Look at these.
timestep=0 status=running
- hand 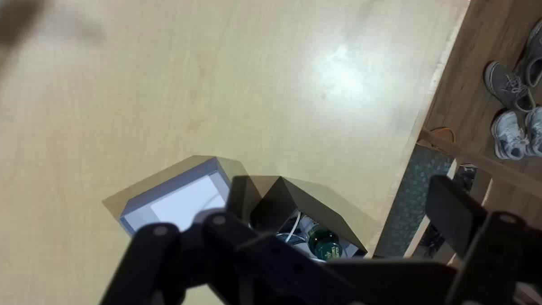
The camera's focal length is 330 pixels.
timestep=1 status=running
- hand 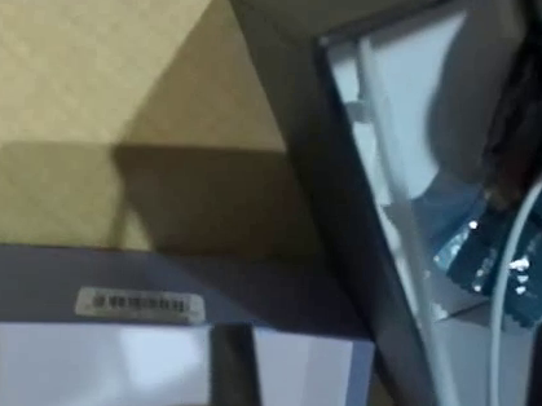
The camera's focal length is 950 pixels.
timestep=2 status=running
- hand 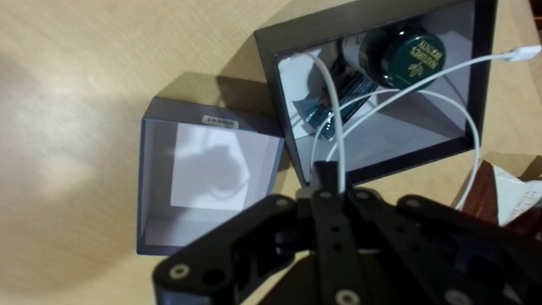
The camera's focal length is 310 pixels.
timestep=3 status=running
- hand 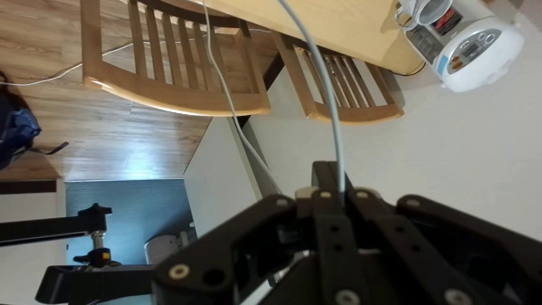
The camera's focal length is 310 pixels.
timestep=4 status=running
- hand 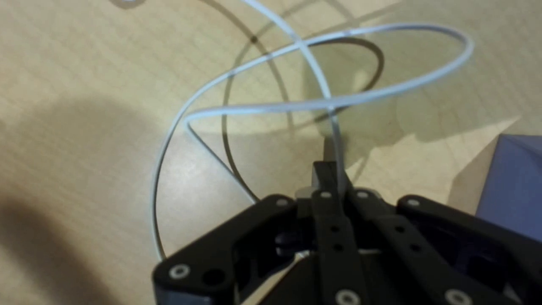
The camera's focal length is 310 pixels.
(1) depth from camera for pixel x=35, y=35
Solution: ~0.17 meters
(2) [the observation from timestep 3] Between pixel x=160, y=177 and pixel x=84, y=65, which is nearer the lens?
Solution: Pixel x=84, y=65
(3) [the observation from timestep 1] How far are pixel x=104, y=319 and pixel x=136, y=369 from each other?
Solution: ~0.07 meters
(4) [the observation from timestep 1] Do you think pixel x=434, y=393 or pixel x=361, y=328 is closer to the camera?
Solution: Pixel x=434, y=393
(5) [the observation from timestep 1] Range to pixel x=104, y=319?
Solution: ~0.23 meters
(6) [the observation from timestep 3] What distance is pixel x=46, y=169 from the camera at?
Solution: ~2.11 meters
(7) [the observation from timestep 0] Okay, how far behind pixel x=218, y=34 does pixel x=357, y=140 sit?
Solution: ~0.10 meters
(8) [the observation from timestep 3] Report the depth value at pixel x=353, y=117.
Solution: ~1.02 meters
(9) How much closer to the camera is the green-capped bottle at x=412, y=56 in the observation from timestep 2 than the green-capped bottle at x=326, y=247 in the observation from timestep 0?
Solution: 0.29 meters
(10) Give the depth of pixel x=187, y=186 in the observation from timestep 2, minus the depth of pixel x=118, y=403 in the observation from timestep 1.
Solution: 0.06 meters
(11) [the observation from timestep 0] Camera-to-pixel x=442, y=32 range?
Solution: ~0.53 meters
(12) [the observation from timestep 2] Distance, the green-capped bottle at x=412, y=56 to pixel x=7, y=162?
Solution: ~0.38 meters
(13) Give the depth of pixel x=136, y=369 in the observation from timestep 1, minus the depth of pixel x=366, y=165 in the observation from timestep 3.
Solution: -1.10 meters
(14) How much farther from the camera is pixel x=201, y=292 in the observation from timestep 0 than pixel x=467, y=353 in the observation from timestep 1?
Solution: 0.34 meters
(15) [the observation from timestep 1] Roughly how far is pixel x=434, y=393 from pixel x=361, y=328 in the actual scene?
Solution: ~0.06 meters
